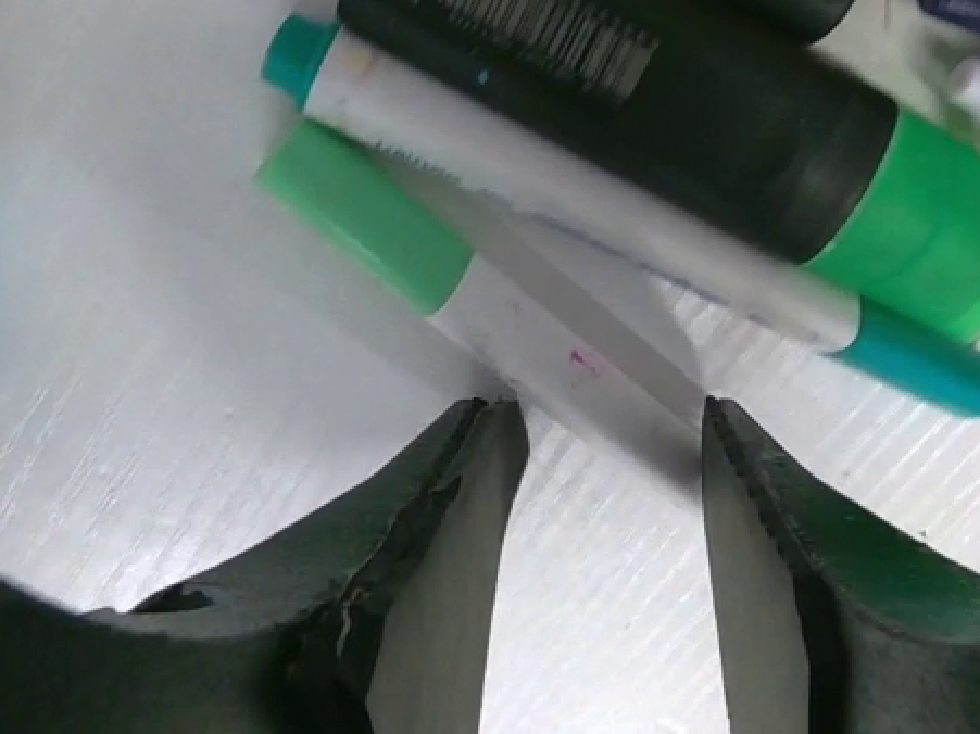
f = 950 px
If someone at the camera is told to take the leftmost of the two, which do they pick, the marker @ x=357, y=87 or the teal cap @ x=900, y=352?
(1) the marker (2) the teal cap
Answer:
(1) the marker
To move the teal cap @ x=900, y=352 off the picture by the shortest route, should it be slid right or left?
(1) left (2) right
Answer:
(2) right
